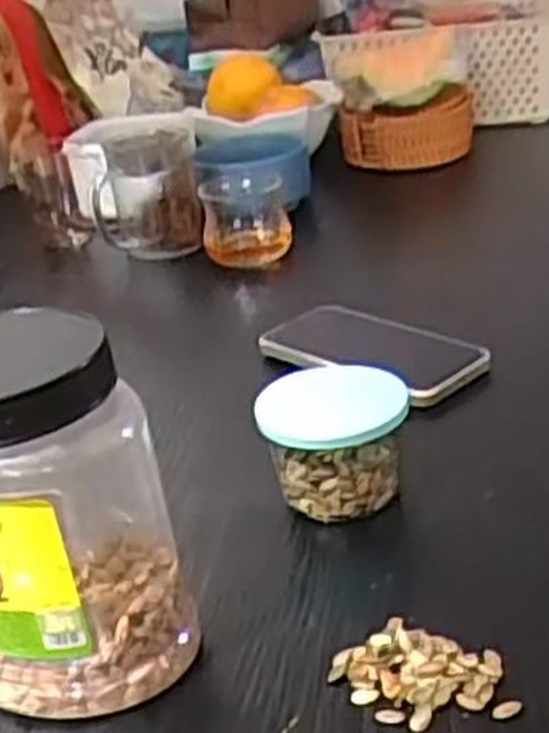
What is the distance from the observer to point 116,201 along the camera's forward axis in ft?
3.36

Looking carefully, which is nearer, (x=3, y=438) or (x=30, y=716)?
(x=3, y=438)

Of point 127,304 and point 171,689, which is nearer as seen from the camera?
point 171,689

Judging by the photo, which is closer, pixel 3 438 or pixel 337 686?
pixel 3 438

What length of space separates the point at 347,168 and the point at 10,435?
824 mm

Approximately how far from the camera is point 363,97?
1.14 m

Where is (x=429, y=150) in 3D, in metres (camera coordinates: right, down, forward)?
(0.167, -0.228, 1.135)

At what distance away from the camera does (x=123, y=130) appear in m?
1.17

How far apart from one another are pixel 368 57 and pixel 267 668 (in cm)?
83.8

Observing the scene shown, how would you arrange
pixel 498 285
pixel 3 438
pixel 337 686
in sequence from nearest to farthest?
pixel 3 438
pixel 337 686
pixel 498 285

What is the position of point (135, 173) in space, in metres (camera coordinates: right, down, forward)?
(-0.125, -0.173, 0.976)

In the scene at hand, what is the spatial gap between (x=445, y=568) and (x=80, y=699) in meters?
0.19

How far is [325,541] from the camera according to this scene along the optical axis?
1.792 feet

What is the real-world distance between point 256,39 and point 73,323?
3.162 feet

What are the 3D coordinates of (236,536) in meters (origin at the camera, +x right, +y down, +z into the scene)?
(-0.021, 0.095, 0.572)

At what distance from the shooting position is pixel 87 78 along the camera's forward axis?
3.949 ft

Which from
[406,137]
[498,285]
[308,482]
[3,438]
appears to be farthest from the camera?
[406,137]

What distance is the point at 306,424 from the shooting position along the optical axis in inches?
21.27

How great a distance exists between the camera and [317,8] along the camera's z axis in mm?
1412

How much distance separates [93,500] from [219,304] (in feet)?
1.74

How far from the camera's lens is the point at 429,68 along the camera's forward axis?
1.13 meters

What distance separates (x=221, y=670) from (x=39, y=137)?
0.95m

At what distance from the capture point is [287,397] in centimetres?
56.2
